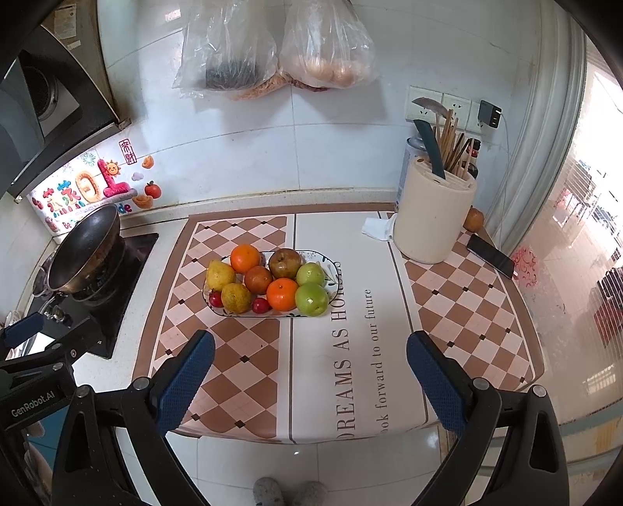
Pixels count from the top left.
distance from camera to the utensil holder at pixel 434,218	16.6 inches
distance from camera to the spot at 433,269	19.8 inches
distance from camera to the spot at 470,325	15.9 inches
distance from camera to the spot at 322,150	21.5 inches
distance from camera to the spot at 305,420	12.8 inches
